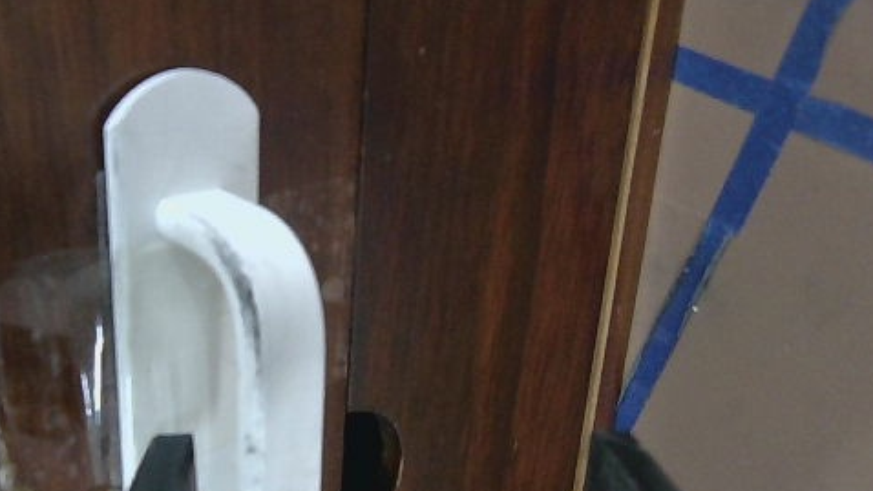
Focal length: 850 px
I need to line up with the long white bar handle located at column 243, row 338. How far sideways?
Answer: 0.024 metres to the left to line up with the long white bar handle located at column 243, row 338.
